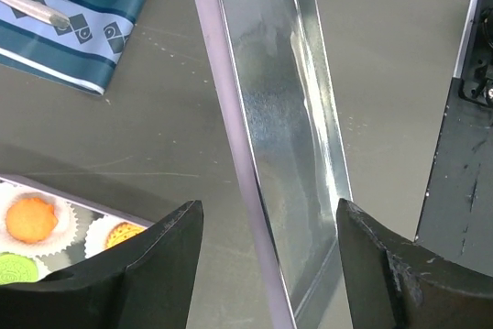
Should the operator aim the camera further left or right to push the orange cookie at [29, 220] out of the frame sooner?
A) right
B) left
A
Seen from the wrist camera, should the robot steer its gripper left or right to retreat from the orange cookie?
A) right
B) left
A
